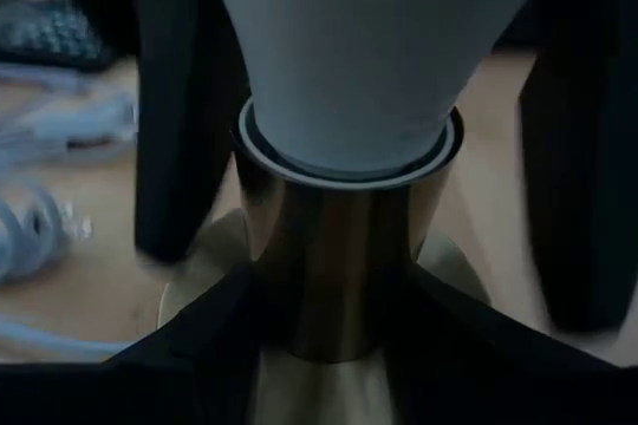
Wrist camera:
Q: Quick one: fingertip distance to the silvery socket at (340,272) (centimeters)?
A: 3.8 centimeters
